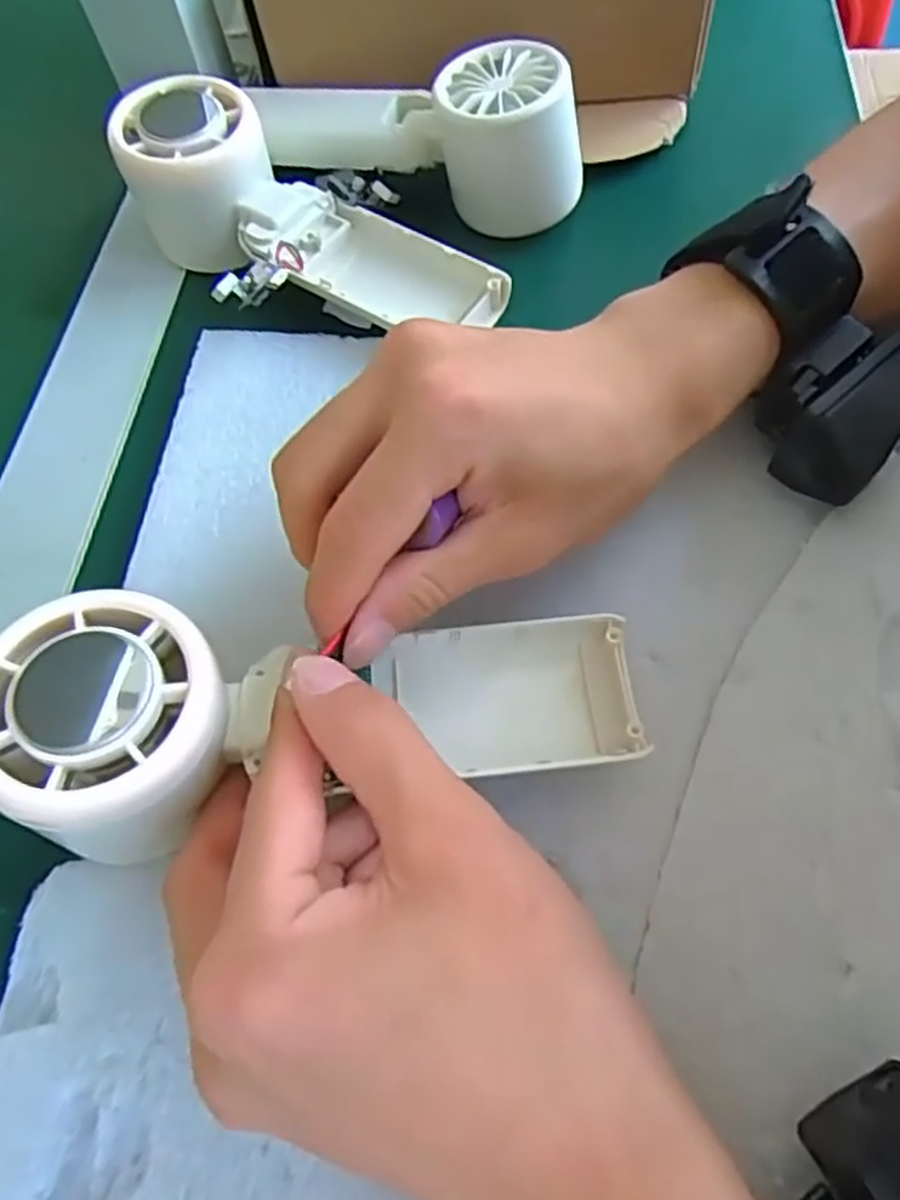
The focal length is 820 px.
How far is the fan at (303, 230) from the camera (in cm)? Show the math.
Edges: (115, 163), (510, 276)
Actual size ≈ 16.5 cm
Apparent size = √((510 - 115)² + (276 - 163)²) = 411 px
Distance from the camera = focal length · actual size / apparent size = 820 · 16.5 / 411 = 32.9 cm
